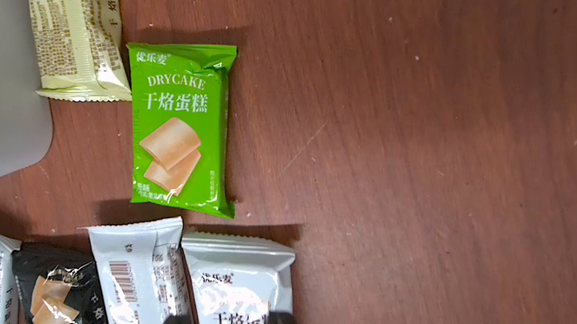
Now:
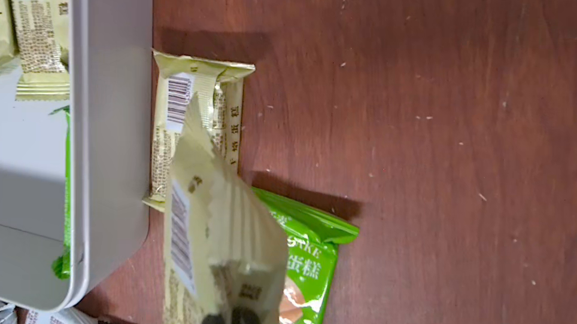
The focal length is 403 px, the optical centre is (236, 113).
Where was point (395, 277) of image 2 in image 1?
[289, 97]
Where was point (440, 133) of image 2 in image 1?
out of view
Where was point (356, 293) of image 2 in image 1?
[256, 127]
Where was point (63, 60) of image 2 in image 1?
out of view
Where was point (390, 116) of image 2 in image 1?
out of view
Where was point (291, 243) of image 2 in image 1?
[175, 80]
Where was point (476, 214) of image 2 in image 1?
[349, 3]
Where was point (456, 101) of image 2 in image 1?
out of view
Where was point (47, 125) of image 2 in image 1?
out of view
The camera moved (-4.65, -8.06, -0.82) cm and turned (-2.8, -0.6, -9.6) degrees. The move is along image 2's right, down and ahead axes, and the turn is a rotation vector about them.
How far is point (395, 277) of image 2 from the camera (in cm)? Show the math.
Match in image 1: (289, 97)
Lens distortion: small, but non-square pixels can throw off triangulation
Depth: about 18.3 cm
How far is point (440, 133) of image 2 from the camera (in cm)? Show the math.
Match in image 1: out of view, so can't triangulate
Depth: about 16.9 cm
